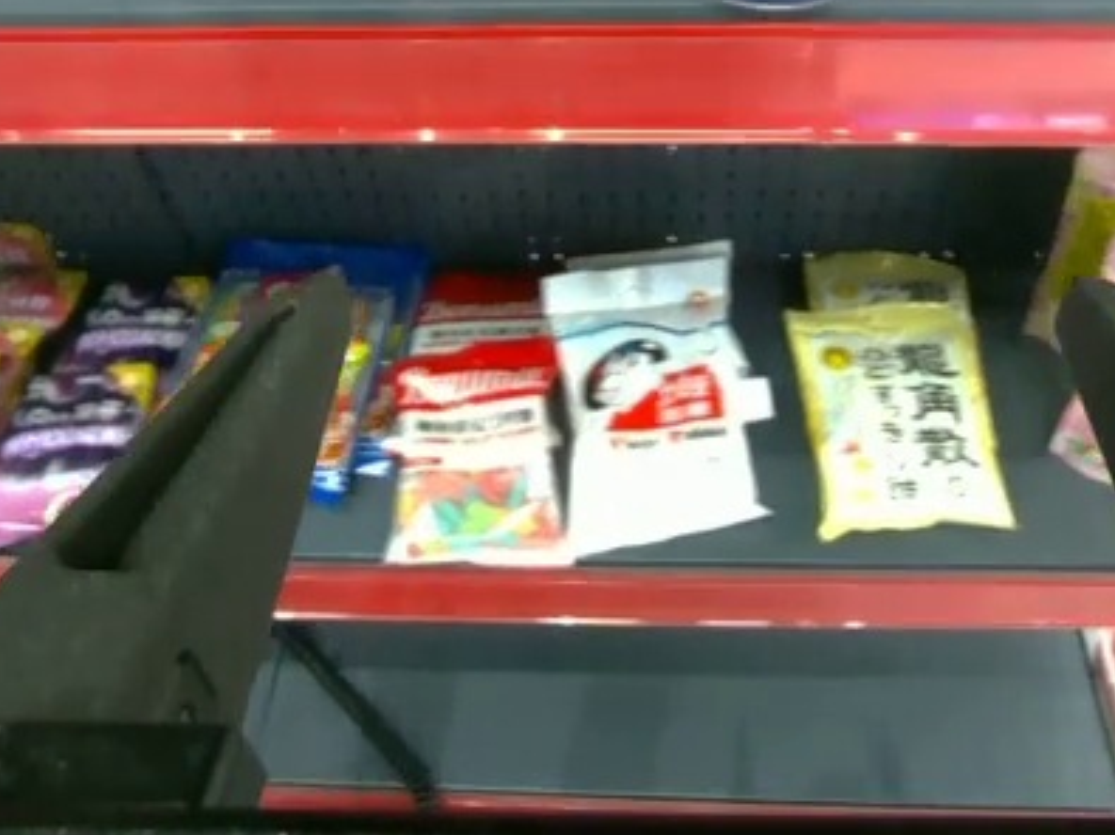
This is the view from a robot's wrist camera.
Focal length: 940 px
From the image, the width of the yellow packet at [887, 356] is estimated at 130 millimeters.
